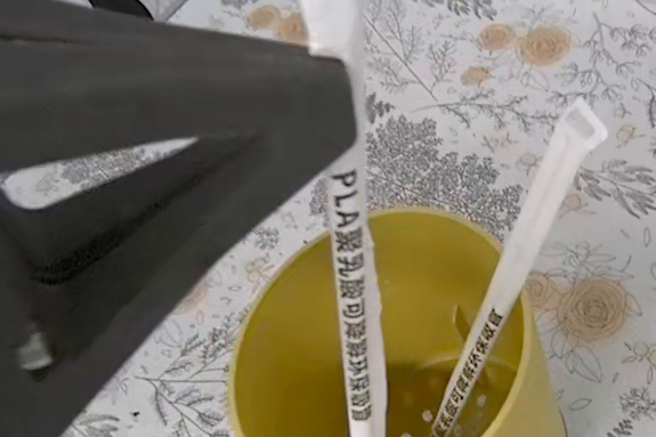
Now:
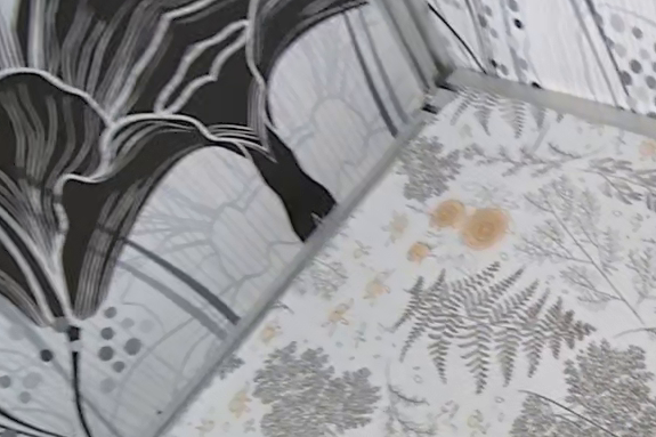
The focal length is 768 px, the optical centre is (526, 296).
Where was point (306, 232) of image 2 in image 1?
hidden
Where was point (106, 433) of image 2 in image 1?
out of view
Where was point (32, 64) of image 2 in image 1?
out of view
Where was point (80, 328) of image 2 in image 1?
out of view
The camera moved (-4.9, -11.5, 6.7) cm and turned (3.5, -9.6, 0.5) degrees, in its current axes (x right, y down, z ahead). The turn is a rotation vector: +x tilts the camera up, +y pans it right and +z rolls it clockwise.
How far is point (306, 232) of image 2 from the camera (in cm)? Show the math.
In image 1: hidden, so can't triangulate
Estimated depth ≈ 74.1 cm
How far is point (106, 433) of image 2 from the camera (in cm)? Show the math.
In image 1: out of view, so can't triangulate
Estimated depth ≈ 64.9 cm
